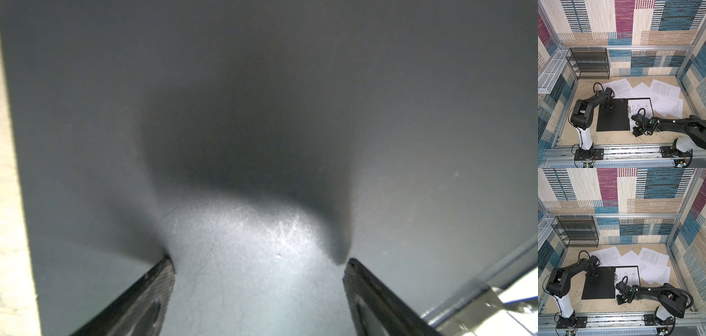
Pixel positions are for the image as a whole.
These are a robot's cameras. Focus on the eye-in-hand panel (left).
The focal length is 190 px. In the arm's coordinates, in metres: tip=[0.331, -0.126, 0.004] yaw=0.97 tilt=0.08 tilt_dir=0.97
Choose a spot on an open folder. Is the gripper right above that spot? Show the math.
Open folder: pixel (262, 116)
Spot straight below the gripper: (259, 271)
Error right in the picture: about 0.001 m
Error up in the picture: about 0.073 m
Picture right, in the arm's axes = (cos(yaw), sin(yaw)) = (cos(0.97), sin(0.97)) = (0.565, 0.825)
Picture up, in the arm's axes = (-sin(yaw), cos(yaw)) = (-0.825, 0.565)
Move = error right * picture right + error up * picture up = 0.001 * (0.565, 0.825) + 0.073 * (-0.825, 0.565) = (-0.060, 0.042) m
Goal = tip + move = (0.331, -0.126) + (-0.060, 0.042) = (0.271, -0.084) m
Length of the move = sqrt((-0.060)^2 + 0.042^2) = 0.073 m
Lined up (within 0.02 m)? 0.073 >= 0.02, so no
